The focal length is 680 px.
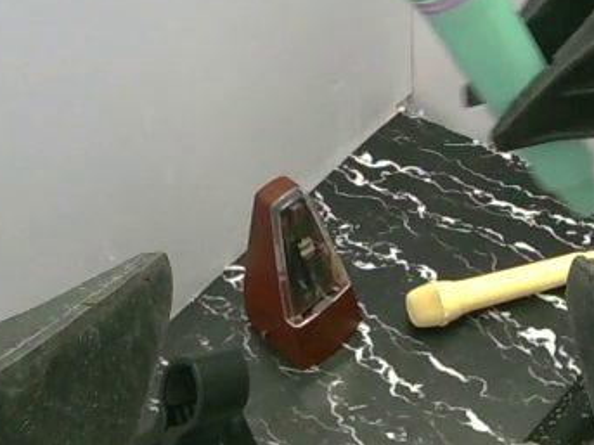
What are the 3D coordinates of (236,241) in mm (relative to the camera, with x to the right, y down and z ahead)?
(-71, 22, 839)

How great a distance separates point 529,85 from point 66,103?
1.392 feet

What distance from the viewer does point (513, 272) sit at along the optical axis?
29.14 inches

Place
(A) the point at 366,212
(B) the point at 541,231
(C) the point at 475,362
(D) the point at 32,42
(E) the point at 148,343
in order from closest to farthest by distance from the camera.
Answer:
1. (E) the point at 148,343
2. (D) the point at 32,42
3. (C) the point at 475,362
4. (B) the point at 541,231
5. (A) the point at 366,212

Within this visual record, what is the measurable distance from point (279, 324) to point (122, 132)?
24.4 cm

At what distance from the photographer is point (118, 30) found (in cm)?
59.5

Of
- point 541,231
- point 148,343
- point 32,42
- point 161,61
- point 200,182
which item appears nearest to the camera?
point 148,343

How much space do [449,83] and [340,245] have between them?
317mm

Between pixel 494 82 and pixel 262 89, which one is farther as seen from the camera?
pixel 262 89

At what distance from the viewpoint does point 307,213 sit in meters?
0.641

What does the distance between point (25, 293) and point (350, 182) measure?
0.440m

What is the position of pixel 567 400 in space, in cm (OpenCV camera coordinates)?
(26.4, 17.5, 64.5)

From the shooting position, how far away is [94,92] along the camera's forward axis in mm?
602

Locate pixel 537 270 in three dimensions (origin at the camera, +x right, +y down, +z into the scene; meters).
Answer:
(0.271, 0.055, 0.741)

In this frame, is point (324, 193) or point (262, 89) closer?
point (262, 89)

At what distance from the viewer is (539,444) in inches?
23.85

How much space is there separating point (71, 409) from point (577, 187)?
0.282 metres

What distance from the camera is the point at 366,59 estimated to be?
90.6 centimetres

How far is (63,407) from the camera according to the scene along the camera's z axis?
0.346 ft

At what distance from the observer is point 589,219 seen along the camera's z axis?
0.822 m

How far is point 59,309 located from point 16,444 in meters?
0.025

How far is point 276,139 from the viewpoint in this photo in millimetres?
826

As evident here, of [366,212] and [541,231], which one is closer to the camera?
[541,231]
